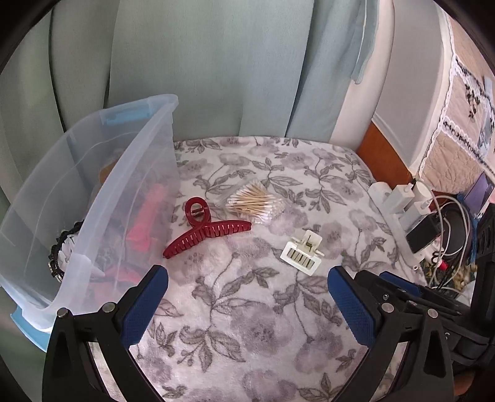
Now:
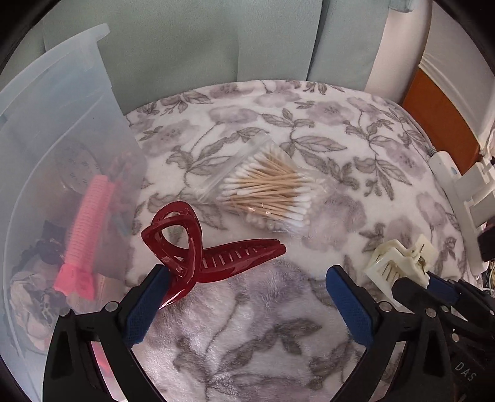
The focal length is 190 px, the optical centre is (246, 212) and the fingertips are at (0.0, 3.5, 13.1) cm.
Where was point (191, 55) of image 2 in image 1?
[211, 115]
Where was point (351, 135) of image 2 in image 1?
[307, 175]
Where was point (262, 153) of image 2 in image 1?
[250, 184]
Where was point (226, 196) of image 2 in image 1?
[231, 204]
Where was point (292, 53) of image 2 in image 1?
[276, 119]
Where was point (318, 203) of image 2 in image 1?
[277, 210]
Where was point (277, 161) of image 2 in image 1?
[258, 189]
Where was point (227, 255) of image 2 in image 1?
[221, 226]
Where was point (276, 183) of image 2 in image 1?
[256, 199]
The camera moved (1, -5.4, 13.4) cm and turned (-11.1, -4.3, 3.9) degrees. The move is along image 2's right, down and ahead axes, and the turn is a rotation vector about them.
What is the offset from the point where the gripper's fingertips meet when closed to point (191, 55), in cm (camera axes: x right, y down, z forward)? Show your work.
Same point in image 1: (211, 115)
Lens distortion: too large to triangulate
Depth ~ 18.5 cm
Right of the camera ~ -7.5 cm
Down from the camera ~ -21.4 cm
From the fingertips = (right, down, depth) - fingertips = (-7.5, -21.4, 18.5) - (0.0, 3.5, 13.1) = (-7.5, -24.9, 5.4) cm
Would the fingertips close on that exact spot? no
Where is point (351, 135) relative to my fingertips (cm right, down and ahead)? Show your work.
Same point in image 1: (307, 175)
Lens distortion: too large to triangulate
Depth ~ 19.3 cm
Right of the camera ~ 12.9 cm
Down from the camera ~ -9.4 cm
From the fingertips = (right, down, depth) - fingertips = (12.9, -9.4, 19.3) - (0.0, 3.5, 13.1) = (12.9, -12.9, 6.2) cm
Would the fingertips close on that exact spot? no
